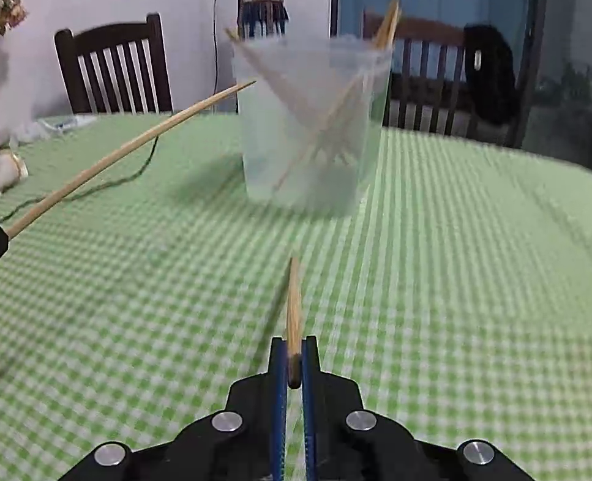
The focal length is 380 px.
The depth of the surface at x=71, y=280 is thirty-one centimetres.
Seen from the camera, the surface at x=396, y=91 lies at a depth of two hundred seventy centimetres.
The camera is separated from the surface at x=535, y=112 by one hundred seventy-five centimetres.
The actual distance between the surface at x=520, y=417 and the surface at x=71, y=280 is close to thirty-nine centimetres.
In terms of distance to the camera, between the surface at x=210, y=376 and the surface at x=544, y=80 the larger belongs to the surface at x=544, y=80.
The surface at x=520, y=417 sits twenty centimetres from the camera.
